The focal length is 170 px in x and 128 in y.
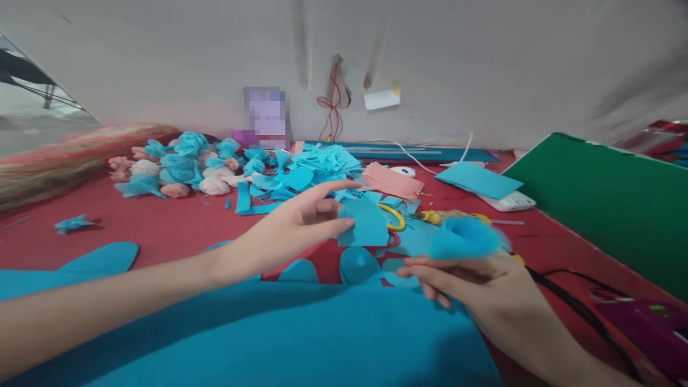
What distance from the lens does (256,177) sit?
0.994 feet

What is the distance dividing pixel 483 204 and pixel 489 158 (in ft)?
0.861

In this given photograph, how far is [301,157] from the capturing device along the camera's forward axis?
0.357m

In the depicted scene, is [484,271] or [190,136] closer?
[484,271]

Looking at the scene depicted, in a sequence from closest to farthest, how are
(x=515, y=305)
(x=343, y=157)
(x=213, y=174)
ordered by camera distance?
1. (x=515, y=305)
2. (x=213, y=174)
3. (x=343, y=157)

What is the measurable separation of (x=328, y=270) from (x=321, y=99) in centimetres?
42.6

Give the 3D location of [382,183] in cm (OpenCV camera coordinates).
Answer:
(9.1, -2.4, 33.5)

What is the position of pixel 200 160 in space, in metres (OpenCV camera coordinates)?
(-0.235, -0.075, 0.293)

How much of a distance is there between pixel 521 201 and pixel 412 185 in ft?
0.620

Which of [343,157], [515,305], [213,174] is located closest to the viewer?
[515,305]

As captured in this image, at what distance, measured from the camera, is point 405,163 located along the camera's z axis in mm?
428

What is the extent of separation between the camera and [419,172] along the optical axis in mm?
408

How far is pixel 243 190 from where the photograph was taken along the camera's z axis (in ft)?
0.966

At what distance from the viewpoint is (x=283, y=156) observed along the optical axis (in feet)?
1.187

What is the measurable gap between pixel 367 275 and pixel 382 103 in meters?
0.428

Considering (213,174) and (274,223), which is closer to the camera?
(274,223)

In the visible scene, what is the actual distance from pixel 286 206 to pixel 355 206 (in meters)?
0.062

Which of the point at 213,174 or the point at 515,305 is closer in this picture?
the point at 515,305

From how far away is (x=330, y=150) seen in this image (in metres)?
0.377

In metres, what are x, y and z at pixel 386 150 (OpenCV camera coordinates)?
(0.127, -0.144, 0.433)

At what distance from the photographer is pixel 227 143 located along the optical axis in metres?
0.315

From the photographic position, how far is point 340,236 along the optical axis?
0.493 ft

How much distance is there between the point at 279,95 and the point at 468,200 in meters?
0.488
